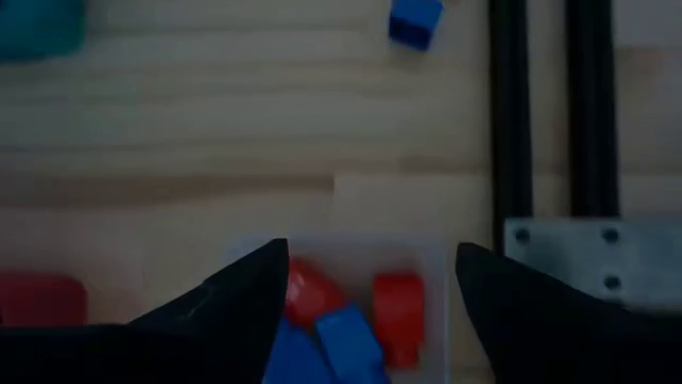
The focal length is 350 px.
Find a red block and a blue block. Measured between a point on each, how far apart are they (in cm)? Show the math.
Red block: pixel (396, 287), depth ≈ 22.4 cm
Blue block: pixel (352, 347), depth ≈ 21.4 cm
Gap across the image ≈ 4.5 cm
Depth gap = 22.4 - 21.4 = 1.0 cm
Straight-line distance = √(gap across the image² + depth gap²) = √(4.5² + 1.0²) = 4.6 cm
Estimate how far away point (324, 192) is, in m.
0.262
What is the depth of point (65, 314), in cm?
25.3
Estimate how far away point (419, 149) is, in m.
0.258
